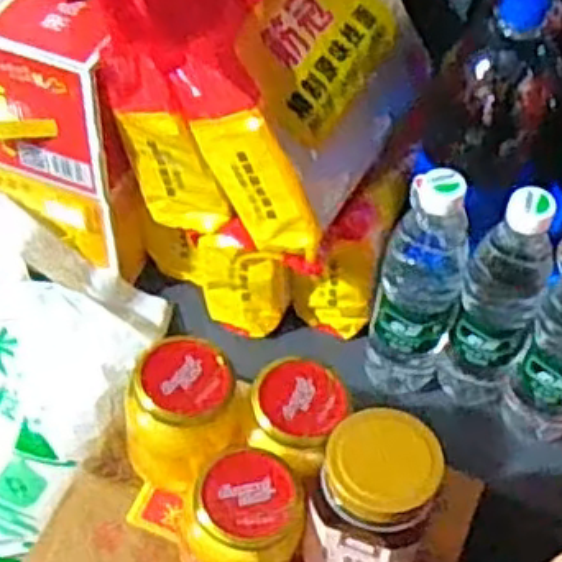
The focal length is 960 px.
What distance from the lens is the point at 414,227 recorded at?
745 millimetres

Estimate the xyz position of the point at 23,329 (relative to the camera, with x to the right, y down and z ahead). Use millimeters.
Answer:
(-226, 43, 842)

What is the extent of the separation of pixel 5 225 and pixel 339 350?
0.321 metres

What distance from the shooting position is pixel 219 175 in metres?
0.754

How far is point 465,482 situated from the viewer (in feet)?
2.581

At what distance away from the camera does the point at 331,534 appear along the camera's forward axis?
628mm

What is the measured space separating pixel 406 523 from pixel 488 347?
0.211 m

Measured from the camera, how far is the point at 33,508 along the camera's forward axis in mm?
850

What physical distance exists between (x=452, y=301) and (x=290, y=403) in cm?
17.3

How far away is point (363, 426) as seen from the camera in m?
0.601

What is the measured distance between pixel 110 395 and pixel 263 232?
19.0 cm

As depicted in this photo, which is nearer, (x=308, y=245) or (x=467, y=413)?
(x=308, y=245)

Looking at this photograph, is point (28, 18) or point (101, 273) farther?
point (101, 273)

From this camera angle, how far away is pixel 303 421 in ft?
2.192

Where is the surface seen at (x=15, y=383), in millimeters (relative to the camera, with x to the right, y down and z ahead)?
(-232, 90, 833)

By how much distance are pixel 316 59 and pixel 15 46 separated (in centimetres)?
22.8

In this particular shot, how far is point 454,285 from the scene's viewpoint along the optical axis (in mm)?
755

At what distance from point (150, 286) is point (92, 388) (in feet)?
0.476

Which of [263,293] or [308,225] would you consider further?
[263,293]

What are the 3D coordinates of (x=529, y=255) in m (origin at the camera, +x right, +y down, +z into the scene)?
(0.188, -0.019, 0.724)

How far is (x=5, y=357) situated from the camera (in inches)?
33.07
